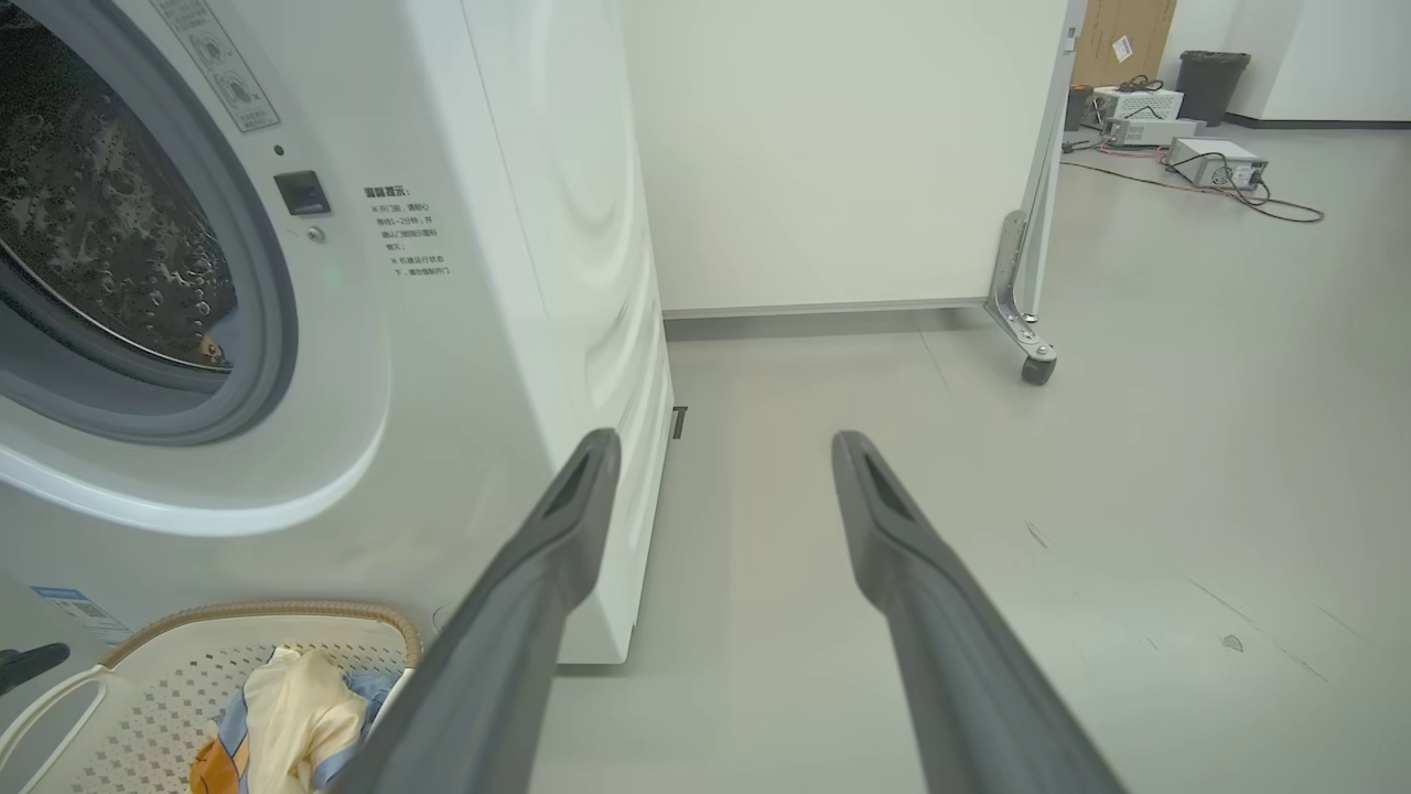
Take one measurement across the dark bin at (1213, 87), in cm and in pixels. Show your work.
Real size ≈ 22.7 cm
Opposite edges: (1178, 82), (1233, 90)
Size in pixels = √((1233 - 1178)² + (90 - 82)²) = 56 px
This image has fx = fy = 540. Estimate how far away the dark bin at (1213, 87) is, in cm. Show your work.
Depth = focal length × real size / size in pixels = 540 × 22.7 / 56 = 218.9 cm
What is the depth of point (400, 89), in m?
0.227
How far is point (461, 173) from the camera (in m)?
0.250
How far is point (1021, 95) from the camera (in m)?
0.763
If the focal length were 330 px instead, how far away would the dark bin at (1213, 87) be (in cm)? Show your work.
Depth = focal length × real size / size in pixels = 330 × 22.7 / 56 = 133.8 cm
